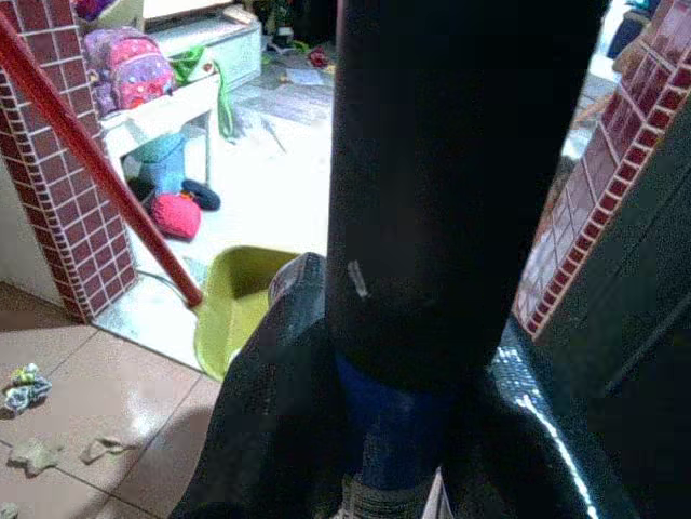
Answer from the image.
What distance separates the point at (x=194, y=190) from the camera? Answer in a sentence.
Judging by eye, the point at (x=194, y=190) is 1304 mm from the camera.
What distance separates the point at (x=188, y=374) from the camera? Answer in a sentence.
Judging by eye, the point at (x=188, y=374) is 904 mm from the camera.
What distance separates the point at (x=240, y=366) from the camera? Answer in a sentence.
Judging by eye, the point at (x=240, y=366) is 62 mm from the camera.
